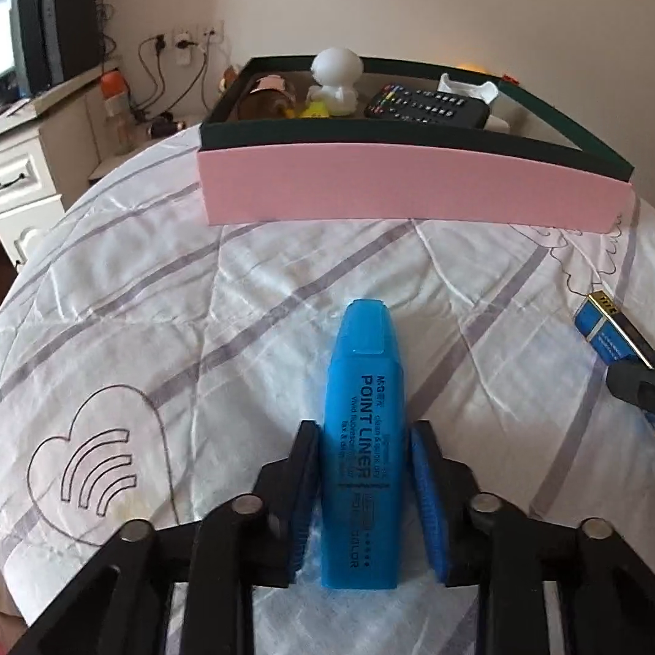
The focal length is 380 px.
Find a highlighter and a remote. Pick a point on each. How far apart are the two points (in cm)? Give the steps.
Highlighter: at (363, 454), depth: about 10.1 cm
Remote: at (427, 106), depth: about 24.9 cm
Offset across the image: about 21.5 cm
Depth offset = 24.9 - 10.1 = 14.8 cm
Total distance = sqrt(offset across the image^2 + depth offset^2) = sqrt(21.5^2 + 14.8^2) = 26.1 cm
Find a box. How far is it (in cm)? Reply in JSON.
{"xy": [413, 193], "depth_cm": 20.0}
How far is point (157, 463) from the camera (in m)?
0.106
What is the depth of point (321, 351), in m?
0.143
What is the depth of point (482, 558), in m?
0.063
